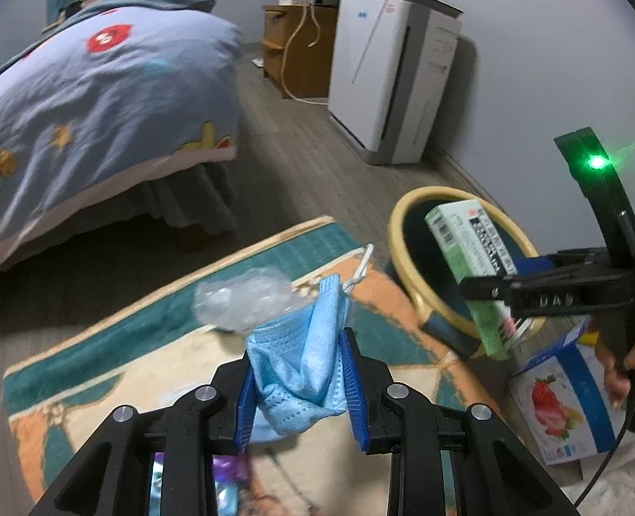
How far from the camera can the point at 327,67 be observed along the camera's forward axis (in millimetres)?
1126

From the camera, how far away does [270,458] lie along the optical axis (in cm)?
19.6

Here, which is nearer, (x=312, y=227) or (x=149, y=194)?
(x=312, y=227)

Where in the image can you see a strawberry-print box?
(570, 403)

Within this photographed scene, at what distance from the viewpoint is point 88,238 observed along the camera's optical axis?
58.6 centimetres

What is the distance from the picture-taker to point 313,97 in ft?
4.138

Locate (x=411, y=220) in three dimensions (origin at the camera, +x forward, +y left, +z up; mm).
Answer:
(391, -136, 55)

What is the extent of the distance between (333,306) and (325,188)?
2.318ft

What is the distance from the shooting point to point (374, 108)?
770 millimetres

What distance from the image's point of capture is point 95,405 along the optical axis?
18.7cm

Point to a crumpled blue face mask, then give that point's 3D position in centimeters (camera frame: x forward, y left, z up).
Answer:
(304, 361), at (10.6, 0.5, -4.1)

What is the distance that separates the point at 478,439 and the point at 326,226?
320mm

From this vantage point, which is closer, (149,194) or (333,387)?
(333,387)

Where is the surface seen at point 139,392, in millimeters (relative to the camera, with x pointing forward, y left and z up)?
(209, 171, -129)

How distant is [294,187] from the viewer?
0.780 meters

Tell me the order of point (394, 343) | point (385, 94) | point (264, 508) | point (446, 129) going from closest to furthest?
1. point (264, 508)
2. point (394, 343)
3. point (385, 94)
4. point (446, 129)

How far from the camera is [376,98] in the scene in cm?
74.3

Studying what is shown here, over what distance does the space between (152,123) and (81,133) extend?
0.123 meters

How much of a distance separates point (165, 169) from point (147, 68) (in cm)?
15.0
